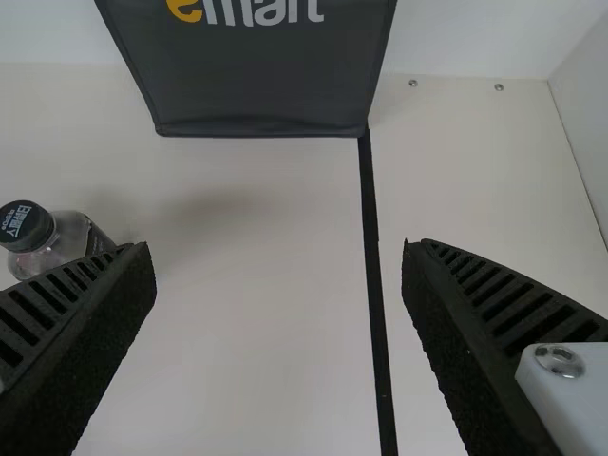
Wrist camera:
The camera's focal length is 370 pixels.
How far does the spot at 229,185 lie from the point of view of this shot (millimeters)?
~496mm
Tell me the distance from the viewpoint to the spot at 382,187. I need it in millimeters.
~506mm
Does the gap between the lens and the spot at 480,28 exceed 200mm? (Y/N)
Y
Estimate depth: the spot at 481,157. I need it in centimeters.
~53.7cm
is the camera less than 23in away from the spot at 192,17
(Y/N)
Y
